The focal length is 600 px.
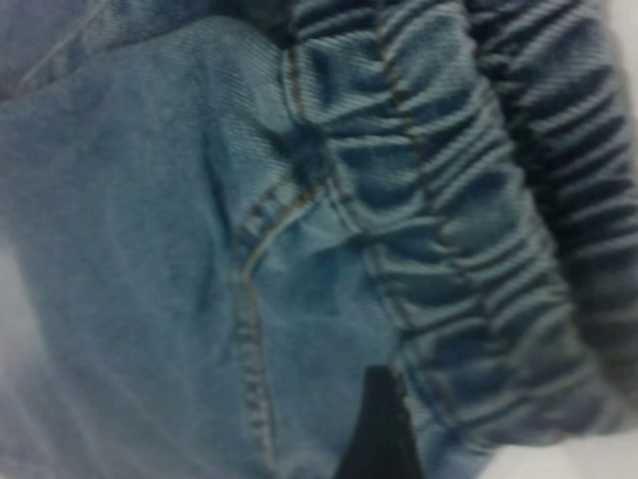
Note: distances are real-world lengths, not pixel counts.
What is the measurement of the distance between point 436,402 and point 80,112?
155 mm

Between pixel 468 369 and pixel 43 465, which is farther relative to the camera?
pixel 43 465

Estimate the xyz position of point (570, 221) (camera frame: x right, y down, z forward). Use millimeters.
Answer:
(48, -4, 113)

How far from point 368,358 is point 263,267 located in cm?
3.9

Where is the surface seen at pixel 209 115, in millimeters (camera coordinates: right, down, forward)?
(-27, -33, 156)

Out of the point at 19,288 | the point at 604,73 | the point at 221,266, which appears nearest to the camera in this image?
the point at 604,73

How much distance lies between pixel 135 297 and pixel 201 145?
81mm

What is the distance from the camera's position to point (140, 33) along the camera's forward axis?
0.17m

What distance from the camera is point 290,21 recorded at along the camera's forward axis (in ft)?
0.43

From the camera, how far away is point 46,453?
304mm

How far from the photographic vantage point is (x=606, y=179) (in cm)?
10.9

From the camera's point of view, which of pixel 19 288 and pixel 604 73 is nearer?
pixel 604 73

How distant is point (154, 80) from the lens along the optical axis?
0.558 ft

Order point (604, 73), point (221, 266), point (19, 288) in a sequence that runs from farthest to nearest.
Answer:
point (19, 288), point (221, 266), point (604, 73)

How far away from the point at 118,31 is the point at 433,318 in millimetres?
123

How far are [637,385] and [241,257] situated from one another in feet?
0.34

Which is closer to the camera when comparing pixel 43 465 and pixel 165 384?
pixel 165 384

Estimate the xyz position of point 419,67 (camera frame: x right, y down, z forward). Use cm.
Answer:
(2.0, -3.4, 11.7)

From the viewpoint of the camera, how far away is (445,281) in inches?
4.95

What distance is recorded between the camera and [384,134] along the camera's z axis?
0.408 ft

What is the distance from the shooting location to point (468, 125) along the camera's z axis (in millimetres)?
114

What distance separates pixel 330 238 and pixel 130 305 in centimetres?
11.0

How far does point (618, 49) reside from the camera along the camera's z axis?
0.11 meters
